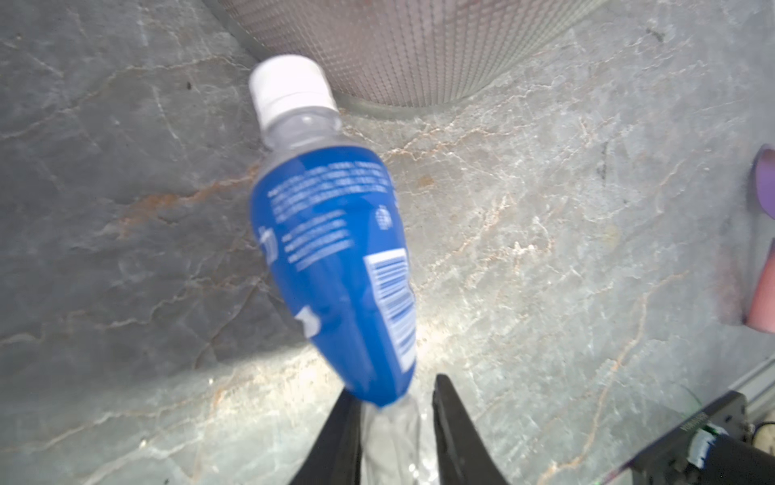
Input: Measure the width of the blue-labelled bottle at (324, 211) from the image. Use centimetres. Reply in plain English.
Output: A grasp on the blue-labelled bottle at (324, 211) requires a jaw opening of about 4.2 cm.
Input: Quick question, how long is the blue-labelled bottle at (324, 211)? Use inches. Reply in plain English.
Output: The longest side of the blue-labelled bottle at (324, 211) is approximately 4.3 in.
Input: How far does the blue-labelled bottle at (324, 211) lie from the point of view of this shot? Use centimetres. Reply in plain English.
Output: In camera coordinates, the blue-labelled bottle at (324, 211) has a depth of 7.6 cm.
